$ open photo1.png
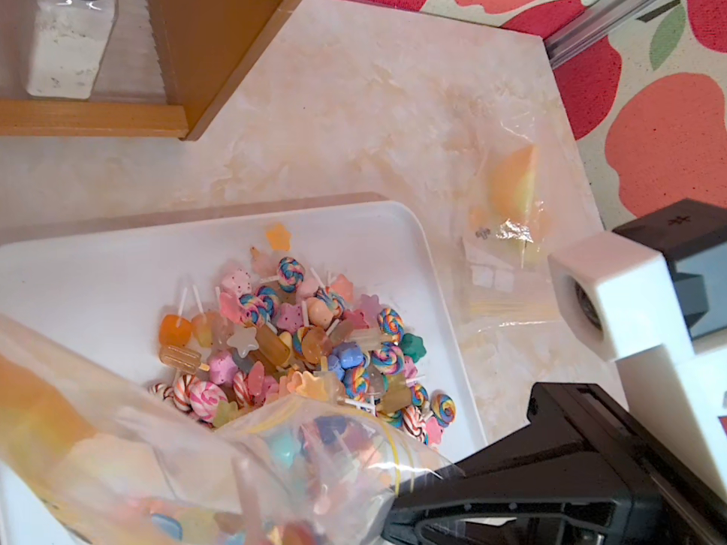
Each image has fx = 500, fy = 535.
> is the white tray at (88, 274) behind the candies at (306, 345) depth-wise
nope
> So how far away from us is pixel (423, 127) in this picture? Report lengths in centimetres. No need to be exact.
I'd estimate 56cm.
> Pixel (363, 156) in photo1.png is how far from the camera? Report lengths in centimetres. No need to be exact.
About 49cm from the camera.
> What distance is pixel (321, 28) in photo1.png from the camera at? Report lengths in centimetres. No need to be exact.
The depth is 50cm.
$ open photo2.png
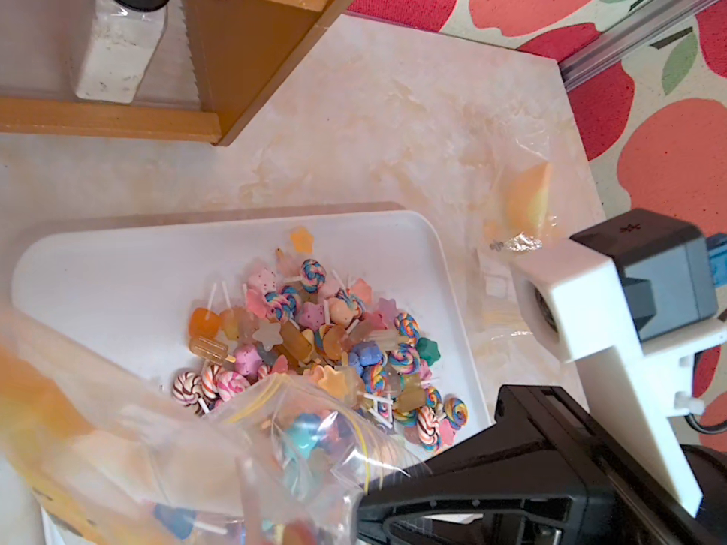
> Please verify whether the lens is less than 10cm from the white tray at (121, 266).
nope
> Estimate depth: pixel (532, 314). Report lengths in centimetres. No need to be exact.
It's 19cm away.
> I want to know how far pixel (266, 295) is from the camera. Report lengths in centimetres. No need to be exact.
About 37cm from the camera.
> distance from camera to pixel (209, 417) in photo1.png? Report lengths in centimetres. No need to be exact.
Maybe 30cm.
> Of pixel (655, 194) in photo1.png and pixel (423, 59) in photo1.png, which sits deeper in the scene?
Pixel (655, 194) in photo1.png.
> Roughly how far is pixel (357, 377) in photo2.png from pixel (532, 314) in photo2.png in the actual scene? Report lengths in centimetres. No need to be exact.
~19cm
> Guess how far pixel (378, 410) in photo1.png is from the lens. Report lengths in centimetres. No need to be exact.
Estimated at 40cm.
